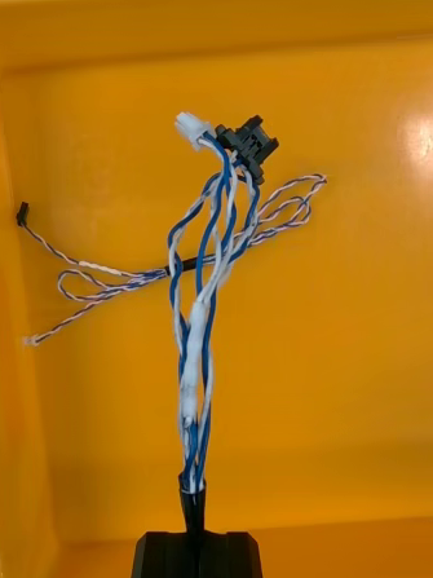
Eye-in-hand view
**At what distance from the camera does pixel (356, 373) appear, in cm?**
28.5 cm

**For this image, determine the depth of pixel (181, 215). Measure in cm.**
27.1 cm

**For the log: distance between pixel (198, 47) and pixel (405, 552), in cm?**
28.4 cm

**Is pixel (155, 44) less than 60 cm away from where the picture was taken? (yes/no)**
yes

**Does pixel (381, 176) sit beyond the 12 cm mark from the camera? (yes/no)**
yes

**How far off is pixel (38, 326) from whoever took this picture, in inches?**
10.8 in

